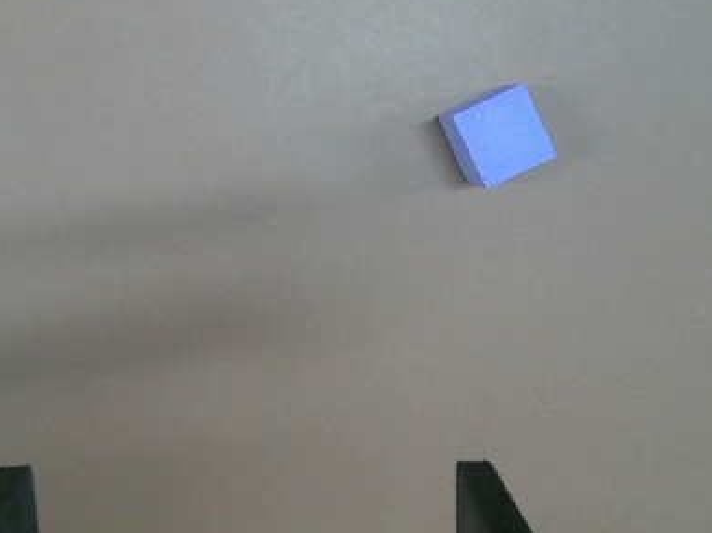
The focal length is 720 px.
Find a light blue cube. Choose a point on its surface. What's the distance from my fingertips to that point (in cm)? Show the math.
Where the fingertips would meet: pixel (249, 473), depth ≈ 16.4 cm
Light blue cube: pixel (498, 137), depth ≈ 53.1 cm
Ahead = object depth − fingertip depth = 53.1 − 16.4 = 36.7 cm
Right of the fingertips ≈ 16.2 cm
Down from the fingertips ≈ -11.6 cm
Total distance = √(ahead² + right² + down²) = √(36.7² + 16.2² + (-11.6)²) = 41.8 cm
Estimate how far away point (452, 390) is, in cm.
62.6
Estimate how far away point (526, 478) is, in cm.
63.8
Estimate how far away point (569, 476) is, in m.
0.638
